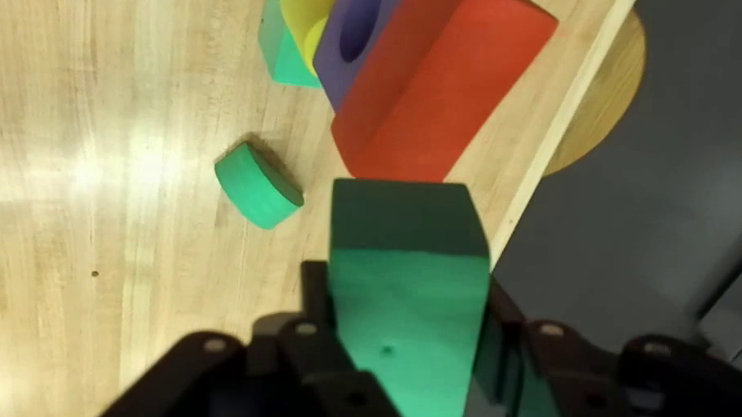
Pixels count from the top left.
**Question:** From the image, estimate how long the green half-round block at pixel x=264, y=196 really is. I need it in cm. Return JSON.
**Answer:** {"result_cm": 7.2}

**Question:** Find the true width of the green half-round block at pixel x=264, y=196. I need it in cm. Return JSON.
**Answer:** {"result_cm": 4.6}

